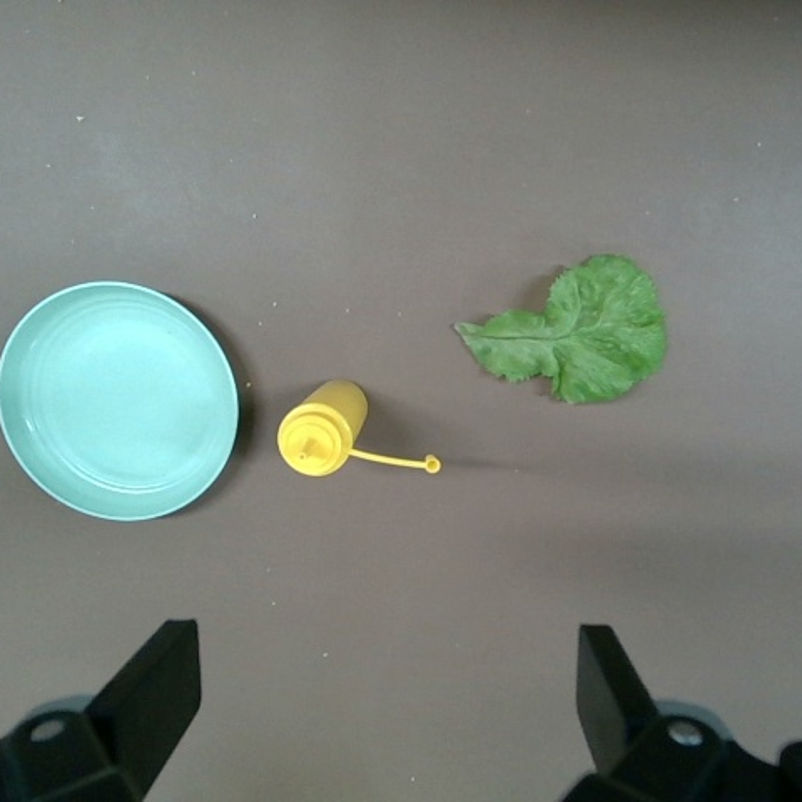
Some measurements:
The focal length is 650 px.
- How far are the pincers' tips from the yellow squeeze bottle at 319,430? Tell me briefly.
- From the end effector fingertips to the yellow squeeze bottle at 319,430 it is 0.250 metres.
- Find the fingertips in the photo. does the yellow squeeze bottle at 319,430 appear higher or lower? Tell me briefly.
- The yellow squeeze bottle at 319,430 is higher in the photo.
